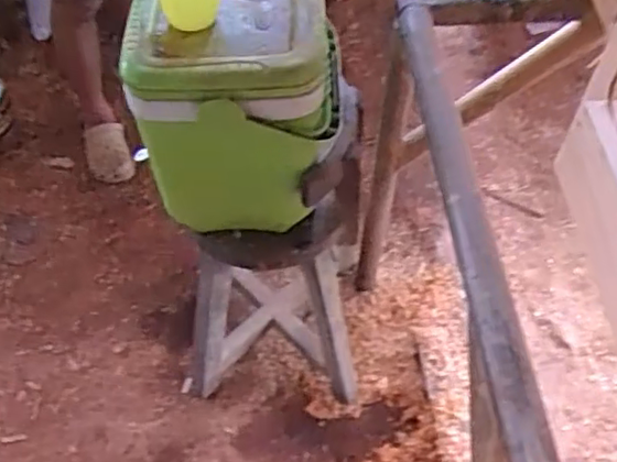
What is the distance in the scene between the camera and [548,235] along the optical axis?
72.69 inches

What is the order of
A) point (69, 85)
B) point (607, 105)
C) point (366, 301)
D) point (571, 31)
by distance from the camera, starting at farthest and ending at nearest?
1. point (69, 85)
2. point (366, 301)
3. point (571, 31)
4. point (607, 105)

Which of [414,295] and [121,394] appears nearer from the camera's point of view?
[121,394]

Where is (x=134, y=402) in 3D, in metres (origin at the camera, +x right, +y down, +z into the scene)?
(-0.375, 0.368, 1.504)

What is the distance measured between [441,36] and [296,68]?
4.875 ft

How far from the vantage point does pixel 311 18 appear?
2.803 ft

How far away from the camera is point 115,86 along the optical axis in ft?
6.161

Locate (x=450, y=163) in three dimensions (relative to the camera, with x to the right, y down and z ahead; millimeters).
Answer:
(174, -84, 868)

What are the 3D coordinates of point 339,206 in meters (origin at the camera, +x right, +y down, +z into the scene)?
(0.050, -0.041, 1.124)

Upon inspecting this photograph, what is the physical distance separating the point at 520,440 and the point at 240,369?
3.140 ft

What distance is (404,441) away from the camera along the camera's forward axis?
1.464 m

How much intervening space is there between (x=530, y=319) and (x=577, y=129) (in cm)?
101.6

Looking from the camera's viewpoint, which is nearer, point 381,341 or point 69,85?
point 381,341

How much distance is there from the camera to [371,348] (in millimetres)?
1590

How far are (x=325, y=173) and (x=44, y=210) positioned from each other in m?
1.077

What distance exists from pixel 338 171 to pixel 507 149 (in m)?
1.196

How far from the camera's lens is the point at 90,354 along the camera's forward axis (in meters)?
1.596

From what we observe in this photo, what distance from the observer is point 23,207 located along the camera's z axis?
1807 mm

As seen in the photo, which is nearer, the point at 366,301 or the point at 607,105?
the point at 607,105

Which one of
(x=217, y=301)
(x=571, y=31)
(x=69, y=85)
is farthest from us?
(x=69, y=85)

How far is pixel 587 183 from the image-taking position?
0.682m

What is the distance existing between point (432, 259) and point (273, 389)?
1.726 feet

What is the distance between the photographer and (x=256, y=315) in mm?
1531
